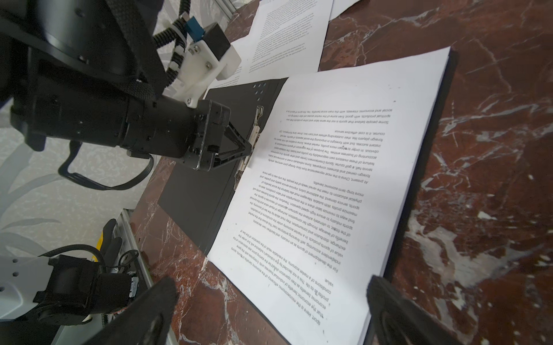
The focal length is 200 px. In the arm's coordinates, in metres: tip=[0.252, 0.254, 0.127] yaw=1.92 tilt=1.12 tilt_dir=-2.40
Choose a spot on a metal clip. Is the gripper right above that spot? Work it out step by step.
Metal clip: at (256, 134)
Going straight down, the gripper lands at: (346, 287)
Error right in the image ≈ -0.104 m
Error up in the image ≈ 0.210 m
Image right, in the arm's axes = (cos(yaw), sin(yaw)) = (cos(1.92), sin(1.92)) = (-0.342, 0.940)
Image up, in the arm's axes = (-sin(yaw), cos(yaw)) = (-0.940, -0.342)
Move = error right × image right + error up × image up = -0.104 × (-0.342, 0.940) + 0.210 × (-0.940, -0.342) = (-0.162, -0.170) m
Goal = tip + move = (0.252, 0.254) + (-0.162, -0.170) = (0.090, 0.084) m
Distance to move = √((-0.162)² + (-0.170)²) = 0.235 m
Lined up (within 0.02 m)? 0.235 ≥ 0.02, so no
